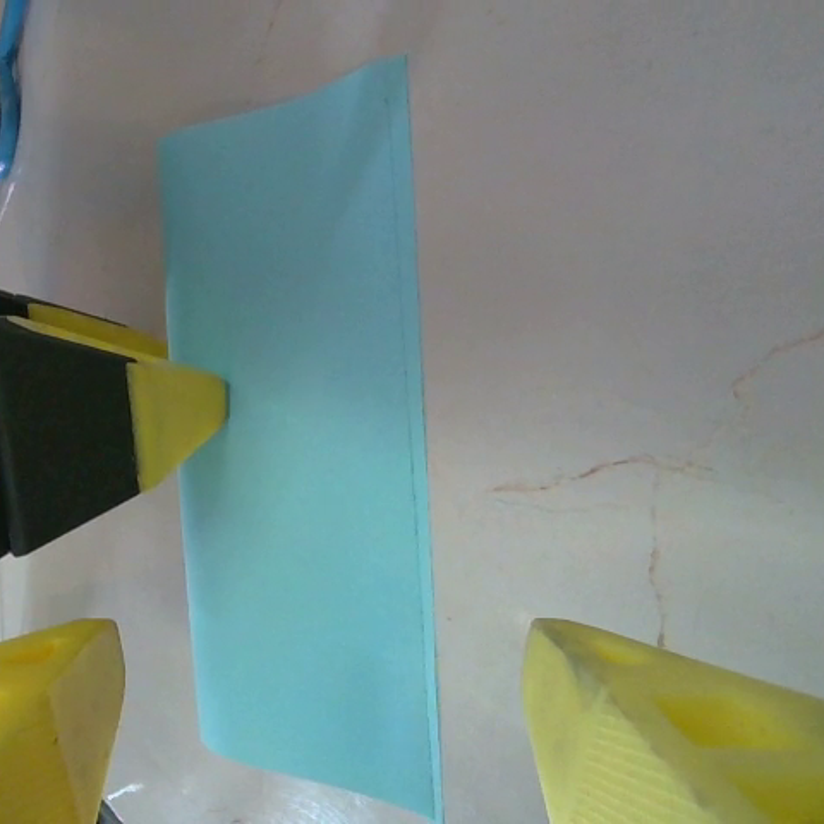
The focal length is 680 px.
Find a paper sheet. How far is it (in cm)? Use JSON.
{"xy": [289, 198], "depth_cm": 19.6}
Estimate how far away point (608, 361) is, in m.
0.130
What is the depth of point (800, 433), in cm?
10.8
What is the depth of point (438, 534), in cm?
16.7
